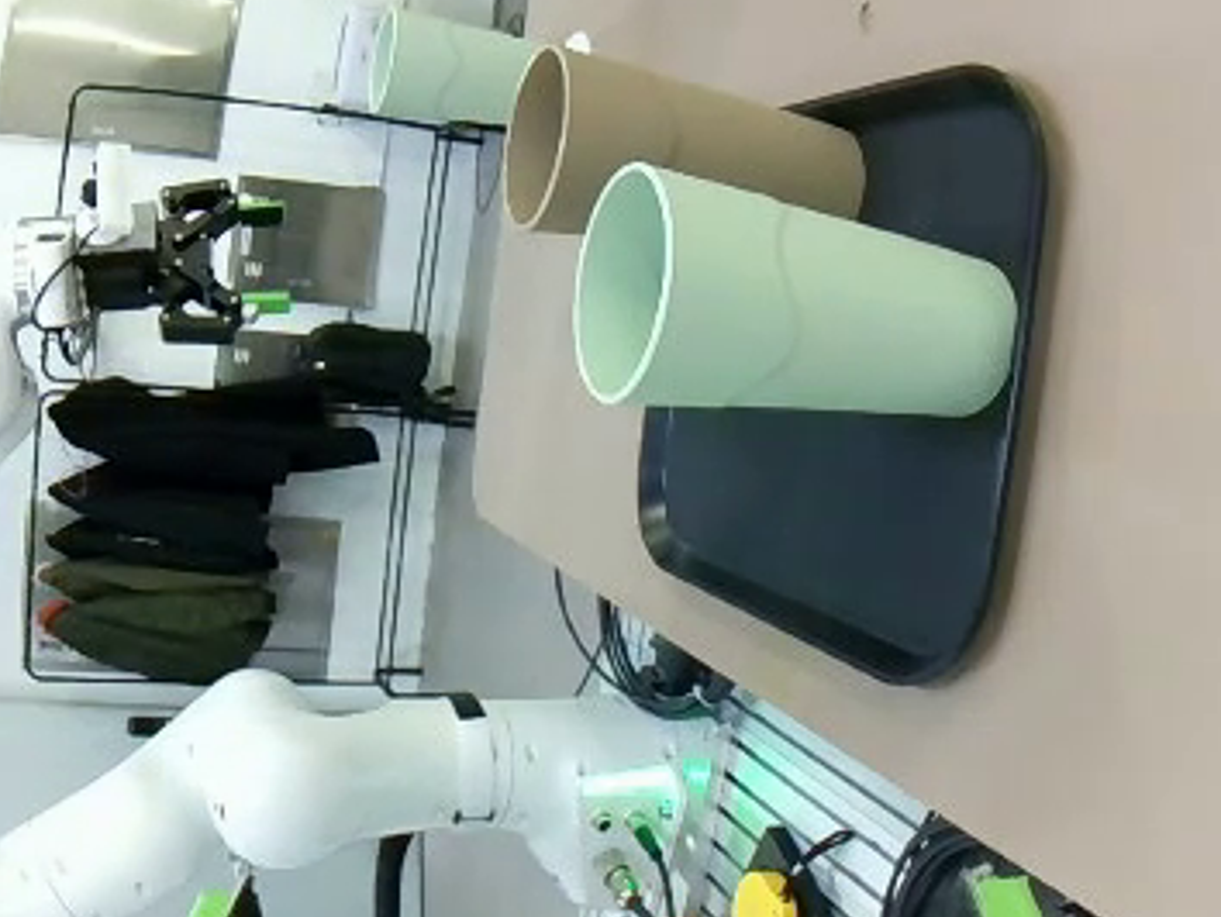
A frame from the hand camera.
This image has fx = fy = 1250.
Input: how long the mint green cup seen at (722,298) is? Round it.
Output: 17 cm
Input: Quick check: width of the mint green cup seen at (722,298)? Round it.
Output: 7 cm
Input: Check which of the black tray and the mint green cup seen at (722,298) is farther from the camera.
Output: the black tray
